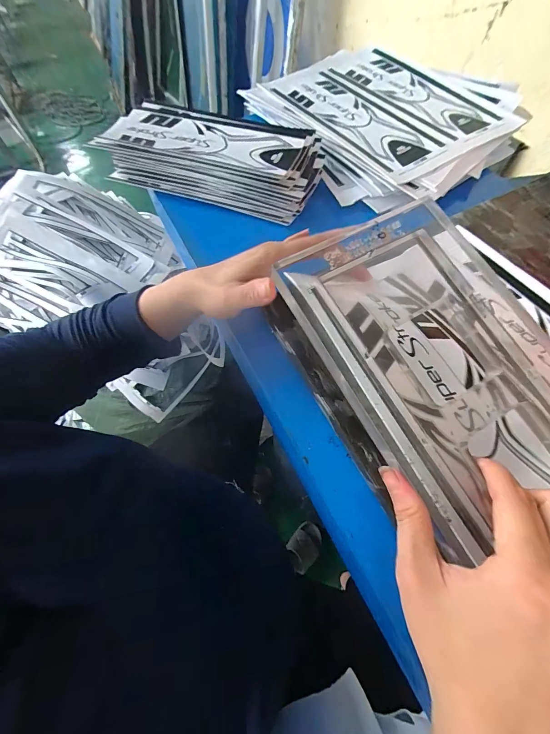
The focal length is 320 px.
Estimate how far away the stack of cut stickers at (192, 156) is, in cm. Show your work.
Edges: (107, 129), (316, 184)
Real span ≈ 29.5 cm
Apparent span = √((316 − 107)² + (184 − 129)²) = 216 px
Depth = focal length × real span ÷ apparent span = 320 × 29.5 ÷ 216 = 43.7 cm
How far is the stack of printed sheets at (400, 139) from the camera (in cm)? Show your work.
Edges: (238, 92), (527, 121)
Real span ≈ 43.7 cm
Apparent span = √((527 − 238)² + (121 − 92)²) = 290 px
Depth = focal length × real span ÷ apparent span = 320 × 43.7 ÷ 290 = 48.2 cm
